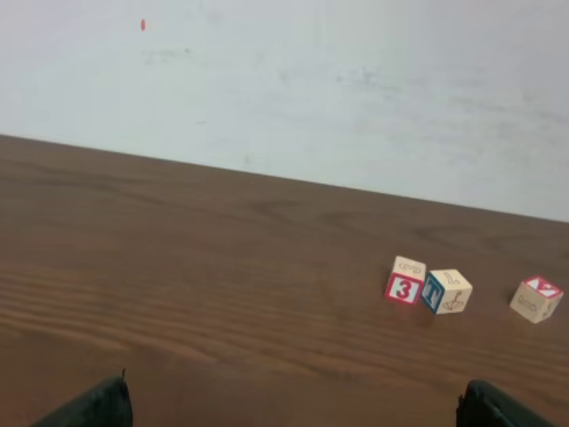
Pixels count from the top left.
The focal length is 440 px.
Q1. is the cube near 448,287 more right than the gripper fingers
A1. yes

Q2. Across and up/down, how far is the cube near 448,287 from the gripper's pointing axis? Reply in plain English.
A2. The sideways and vertical offset from the gripper's axis to the cube near 448,287 is 13.4cm to the right and 13.1cm down.

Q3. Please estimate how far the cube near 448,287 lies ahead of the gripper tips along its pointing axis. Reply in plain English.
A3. The along-axis distance from the fingertips to the cube near 448,287 works out to 26.1cm.

